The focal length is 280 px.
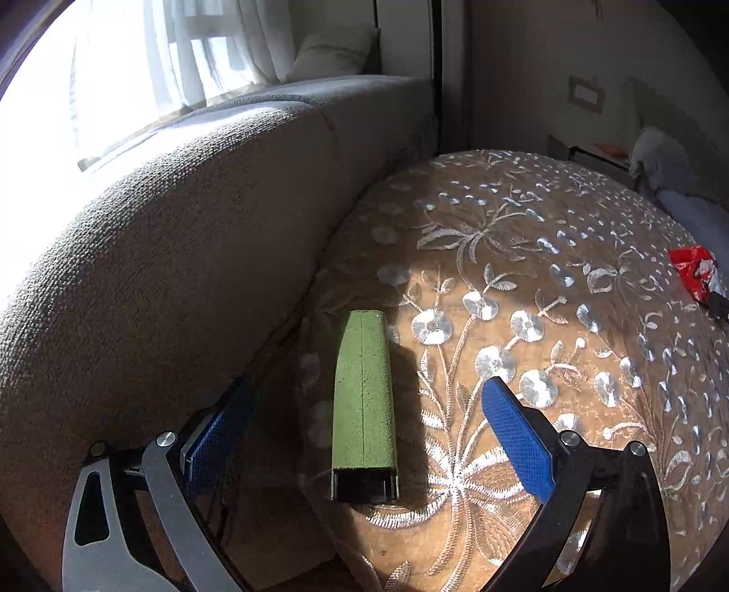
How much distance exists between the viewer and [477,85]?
1.172 m

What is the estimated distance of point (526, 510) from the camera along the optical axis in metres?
0.088

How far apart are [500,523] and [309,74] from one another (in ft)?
4.620

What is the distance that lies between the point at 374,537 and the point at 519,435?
0.244 ft

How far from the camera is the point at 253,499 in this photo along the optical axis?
0.103 m

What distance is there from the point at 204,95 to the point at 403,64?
878 millimetres

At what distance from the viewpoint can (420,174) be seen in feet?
1.060

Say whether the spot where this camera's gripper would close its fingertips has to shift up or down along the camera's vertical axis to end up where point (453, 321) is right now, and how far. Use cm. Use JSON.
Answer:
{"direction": "up", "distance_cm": 2.5}

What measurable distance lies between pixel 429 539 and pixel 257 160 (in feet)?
0.666

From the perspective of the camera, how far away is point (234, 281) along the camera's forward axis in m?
0.129

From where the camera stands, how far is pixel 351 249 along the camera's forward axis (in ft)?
0.713

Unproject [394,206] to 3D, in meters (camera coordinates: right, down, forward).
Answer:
(0.028, -0.097, 0.263)

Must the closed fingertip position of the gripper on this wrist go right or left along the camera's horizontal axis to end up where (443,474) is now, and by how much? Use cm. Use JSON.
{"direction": "right", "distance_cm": 3.5}

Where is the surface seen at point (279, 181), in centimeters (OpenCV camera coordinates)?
(-5.2, -7.4, 15.1)

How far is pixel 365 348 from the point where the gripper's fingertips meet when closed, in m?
0.016

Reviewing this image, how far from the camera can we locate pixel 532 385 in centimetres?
13.2

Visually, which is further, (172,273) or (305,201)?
(305,201)

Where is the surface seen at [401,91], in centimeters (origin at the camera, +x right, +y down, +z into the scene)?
(6.7, -41.2, 42.1)

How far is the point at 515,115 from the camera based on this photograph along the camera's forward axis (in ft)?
4.053

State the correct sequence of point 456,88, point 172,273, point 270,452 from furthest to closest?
point 456,88
point 270,452
point 172,273

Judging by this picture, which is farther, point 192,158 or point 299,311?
point 299,311

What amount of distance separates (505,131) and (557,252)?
1.675 metres

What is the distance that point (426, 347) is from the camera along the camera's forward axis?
0.155 metres

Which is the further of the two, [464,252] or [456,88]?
[456,88]

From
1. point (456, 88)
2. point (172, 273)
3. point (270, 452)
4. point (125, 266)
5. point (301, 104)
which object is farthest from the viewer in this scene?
point (456, 88)

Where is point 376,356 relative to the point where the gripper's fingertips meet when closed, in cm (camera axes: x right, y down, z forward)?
(0.5, -1.2, -0.5)

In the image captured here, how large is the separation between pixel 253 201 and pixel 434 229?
6.14 inches
